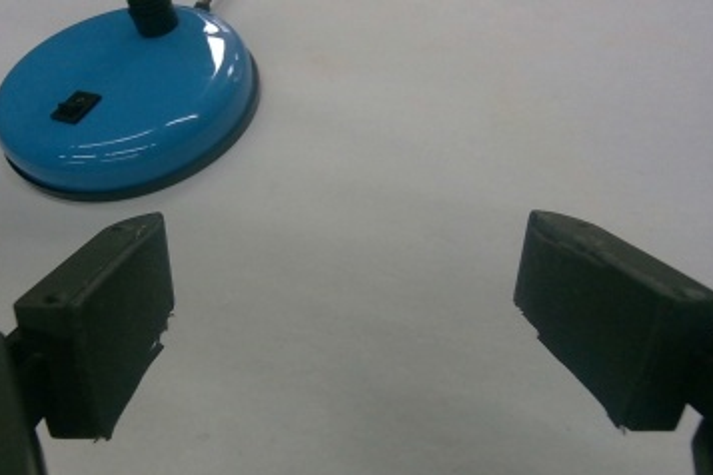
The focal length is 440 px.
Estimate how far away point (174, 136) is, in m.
0.202
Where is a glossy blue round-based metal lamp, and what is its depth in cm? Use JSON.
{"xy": [126, 104], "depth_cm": 21.0}
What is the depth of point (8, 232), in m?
0.203
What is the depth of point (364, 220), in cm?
18.9
